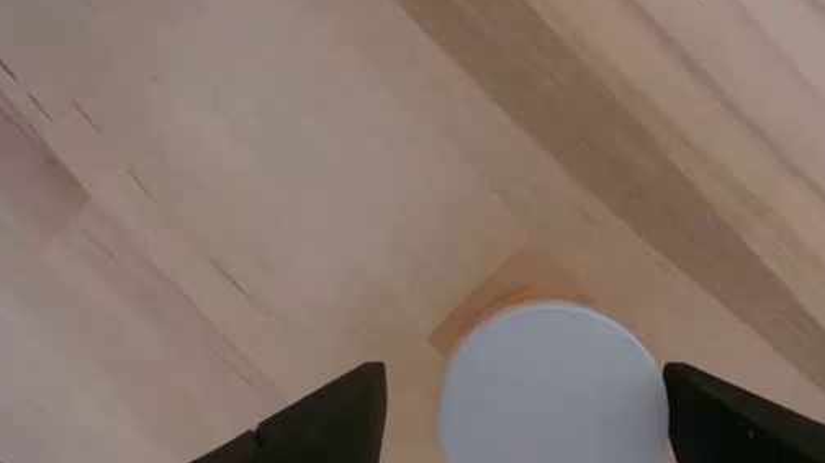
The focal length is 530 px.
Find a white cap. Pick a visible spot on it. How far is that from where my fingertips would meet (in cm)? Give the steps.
Where the fingertips would meet: pixel (532, 379), depth ≈ 10.9 cm
White cap: pixel (554, 414), depth ≈ 10.2 cm
Forward = object depth - fingertip depth = 10.2 - 10.9 = -0.7 cm
Right of the fingertips ≈ 0.3 cm
Down from the fingertips ≈ 0.6 cm
Straight-line distance = sqrt(forward^2 + right^2 + down^2) = sqrt((-0.7)^2 + 0.3^2 + 0.6^2) = 1.0 cm
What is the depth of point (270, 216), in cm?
16.6
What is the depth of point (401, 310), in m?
0.168
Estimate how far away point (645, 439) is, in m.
0.103
